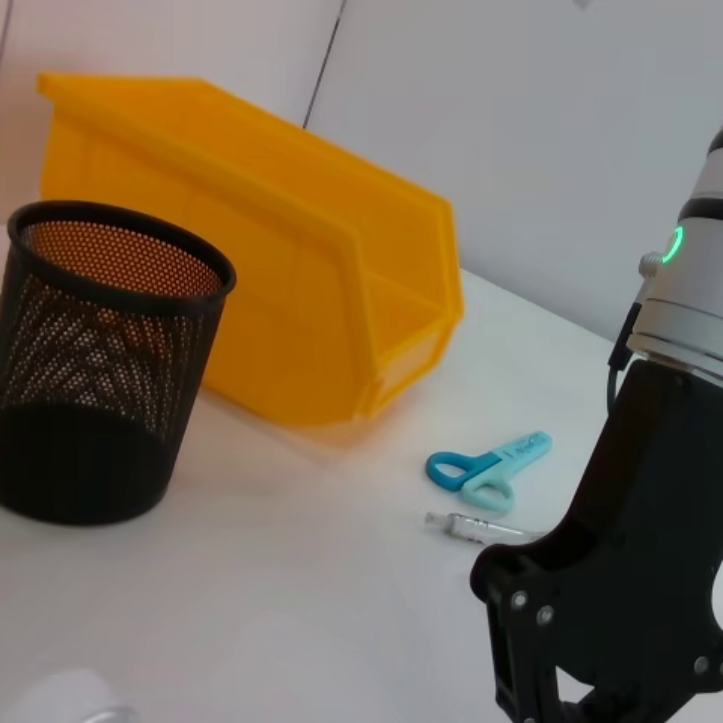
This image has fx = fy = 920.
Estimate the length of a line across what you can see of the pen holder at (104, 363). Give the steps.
Real size ≈ 12.8 cm
Opposite edges: (78, 524), (128, 212)
Size in pixels = √((128 - 78)² + (524 - 212)²) = 316 px
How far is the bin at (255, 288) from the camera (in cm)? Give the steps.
Real size ≈ 23.9 cm
Opposite edges: (45, 156), (443, 353)
Size in pixels = √((443 - 45)² + (353 - 156)²) = 444 px
Depth = focal length × real size / size in pixels = 920 × 23.9 / 444 = 49.5 cm
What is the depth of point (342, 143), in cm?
90.2
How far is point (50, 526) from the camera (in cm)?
35.5
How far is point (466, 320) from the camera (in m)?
0.74
